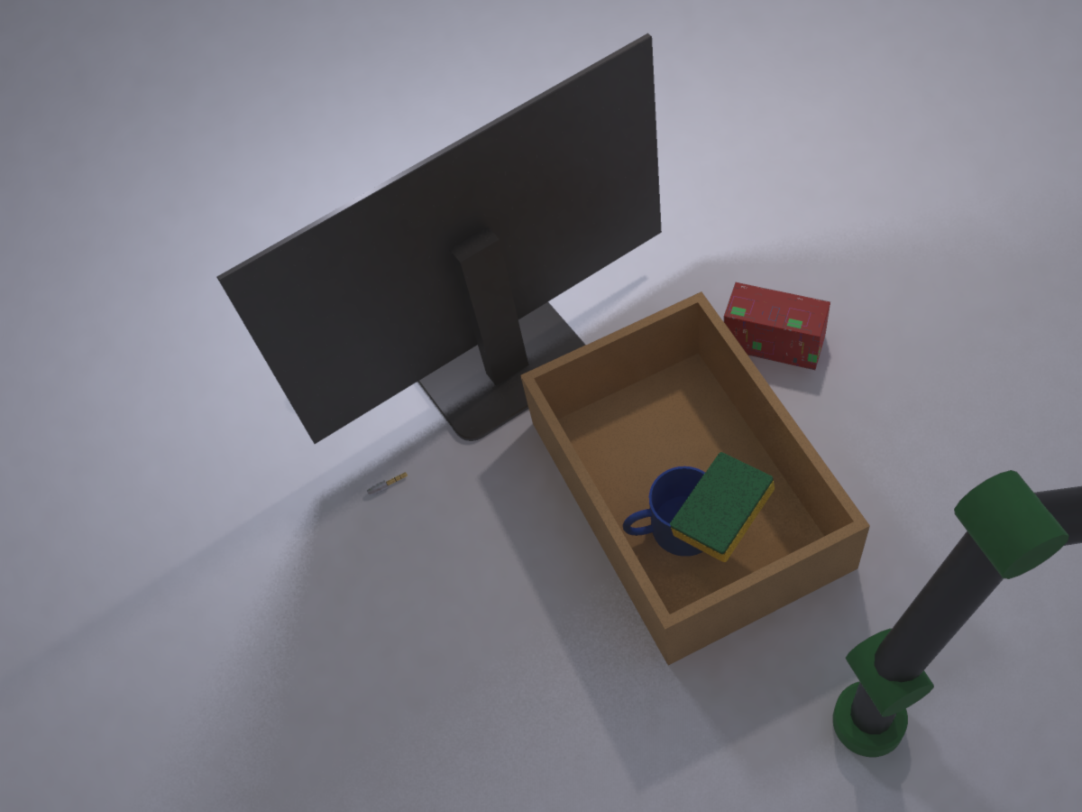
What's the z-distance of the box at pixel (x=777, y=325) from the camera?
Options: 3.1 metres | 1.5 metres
1.5 metres
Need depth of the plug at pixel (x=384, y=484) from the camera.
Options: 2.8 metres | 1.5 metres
1.5 metres
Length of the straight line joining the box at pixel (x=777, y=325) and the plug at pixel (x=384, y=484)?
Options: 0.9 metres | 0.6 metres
0.6 metres
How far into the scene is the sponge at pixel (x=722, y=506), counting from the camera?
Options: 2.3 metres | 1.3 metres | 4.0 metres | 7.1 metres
1.3 metres
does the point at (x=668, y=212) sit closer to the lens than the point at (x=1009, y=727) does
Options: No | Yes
No
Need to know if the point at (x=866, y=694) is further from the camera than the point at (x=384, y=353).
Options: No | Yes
No
